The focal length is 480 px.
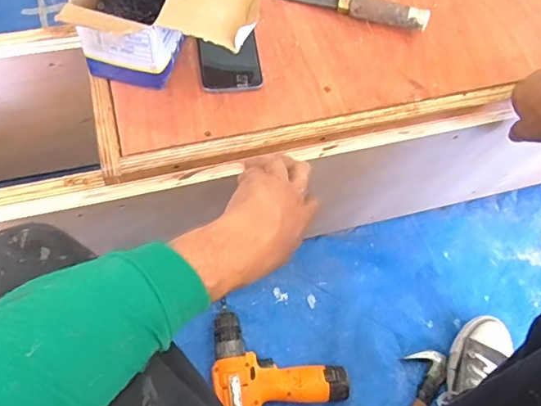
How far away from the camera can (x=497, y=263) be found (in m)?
0.871

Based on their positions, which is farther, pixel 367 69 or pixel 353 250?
pixel 353 250

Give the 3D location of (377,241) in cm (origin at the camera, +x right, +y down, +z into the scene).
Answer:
(19.0, 6.8, 86.7)

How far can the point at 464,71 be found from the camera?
0.622 m

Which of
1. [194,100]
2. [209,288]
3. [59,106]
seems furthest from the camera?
[59,106]

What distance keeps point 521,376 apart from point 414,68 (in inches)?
14.79

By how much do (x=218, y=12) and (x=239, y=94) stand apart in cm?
10.7

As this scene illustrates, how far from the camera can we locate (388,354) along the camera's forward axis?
2.635ft

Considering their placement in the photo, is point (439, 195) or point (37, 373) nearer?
point (37, 373)

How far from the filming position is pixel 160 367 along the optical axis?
0.389m

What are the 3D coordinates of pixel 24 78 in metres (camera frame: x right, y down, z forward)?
(-0.332, -0.168, 0.639)

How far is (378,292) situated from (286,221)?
0.458m

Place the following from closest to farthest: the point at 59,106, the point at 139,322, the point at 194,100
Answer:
the point at 139,322
the point at 194,100
the point at 59,106

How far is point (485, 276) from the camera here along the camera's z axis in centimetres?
86.1

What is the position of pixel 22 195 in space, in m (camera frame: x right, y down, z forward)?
(-0.270, -0.009, 0.519)

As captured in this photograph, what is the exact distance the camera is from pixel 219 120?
561mm

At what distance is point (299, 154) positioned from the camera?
1.863ft

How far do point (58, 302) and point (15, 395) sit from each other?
0.056 m

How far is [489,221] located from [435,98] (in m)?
0.392

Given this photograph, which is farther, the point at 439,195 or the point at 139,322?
the point at 439,195

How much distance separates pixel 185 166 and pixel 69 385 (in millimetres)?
310

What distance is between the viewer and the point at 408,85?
1.986 feet

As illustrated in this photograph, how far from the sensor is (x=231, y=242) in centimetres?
37.1
